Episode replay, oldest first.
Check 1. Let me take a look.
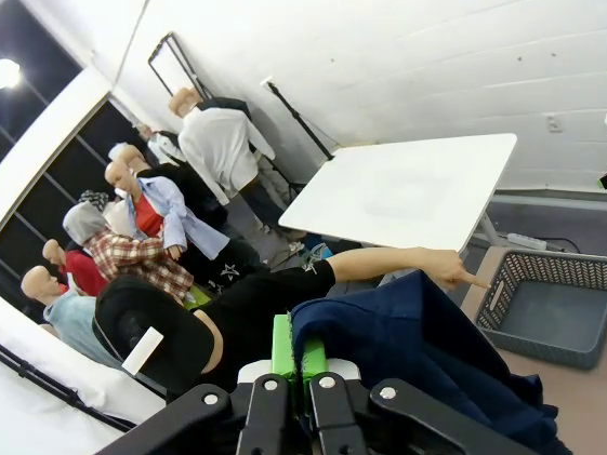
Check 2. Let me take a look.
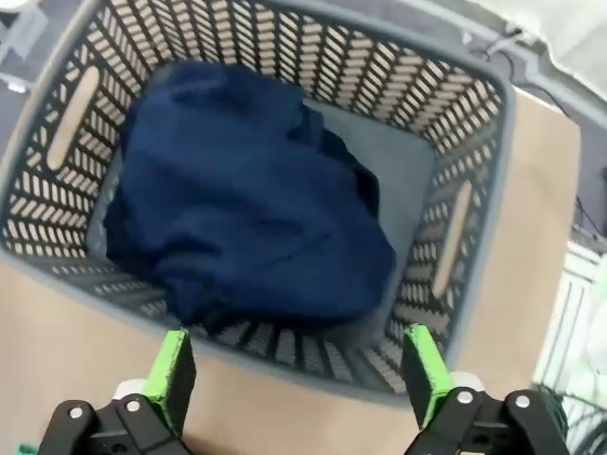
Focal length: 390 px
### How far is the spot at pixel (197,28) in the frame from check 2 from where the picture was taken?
0.9 feet.

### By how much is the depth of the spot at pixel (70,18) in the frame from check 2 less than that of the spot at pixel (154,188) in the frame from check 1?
3.4 feet.

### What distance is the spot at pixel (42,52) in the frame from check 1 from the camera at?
15.4 feet.

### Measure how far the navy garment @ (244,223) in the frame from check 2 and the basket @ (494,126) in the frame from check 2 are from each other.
0.6 feet.

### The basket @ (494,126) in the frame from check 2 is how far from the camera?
0.8 feet.

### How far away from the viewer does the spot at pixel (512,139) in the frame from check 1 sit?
4.3 feet.

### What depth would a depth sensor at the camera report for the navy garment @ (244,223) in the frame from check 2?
0.7 feet.

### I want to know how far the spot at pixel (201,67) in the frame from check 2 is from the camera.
0.8 feet.

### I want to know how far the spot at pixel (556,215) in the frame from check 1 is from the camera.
6.4 feet.

